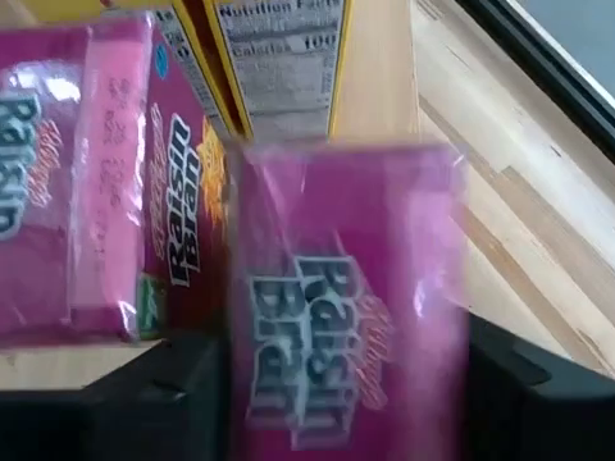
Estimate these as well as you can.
Prompt: How far must the arm move sideways so the gripper is aligned with the yellow box at pixel (279, 36)?
Response: Left by 1.5 cm

Prompt: Along the gripper's pointing direction, how far is the fingertip plane from the yellow box at pixel (279, 36)?
(A) 2.5 cm (B) 4.4 cm
Response: (B)

Prompt: How far is the yellow box at pixel (279, 36) displaced vertically from the end effector's aim, in the end effector frame?
(A) down by 6.7 cm (B) up by 6.7 cm
Response: (B)

